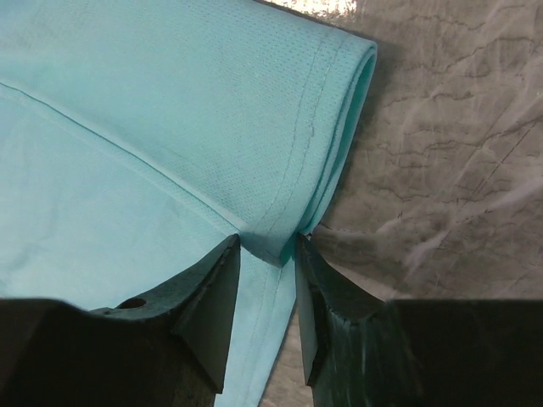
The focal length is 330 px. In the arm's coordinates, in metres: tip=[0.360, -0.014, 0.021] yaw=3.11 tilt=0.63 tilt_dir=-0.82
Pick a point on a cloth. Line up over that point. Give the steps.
Cloth: pixel (168, 126)
Where the gripper would land: (267, 241)
Offset right in the picture: about -0.056 m
Offset up in the picture: about 0.045 m
Picture right, in the arm's axes = (cos(yaw), sin(yaw)) = (cos(3.11), sin(3.11)) = (-1.000, 0.032)
Picture up, in the arm's axes = (-sin(yaw), cos(yaw)) = (-0.032, -1.000)
Move = offset right * picture right + offset up * picture up = -0.056 * (-1.000, 0.032) + 0.045 * (-0.032, -1.000) = (0.055, -0.047) m
New position = tip + move = (0.360, -0.014) + (0.055, -0.047) = (0.415, -0.061) m
Length of the move = sqrt(0.055^2 + (-0.047)^2) = 0.072 m
Lined up to begin with (within 0.02 m)? 0.072 >= 0.02, so no
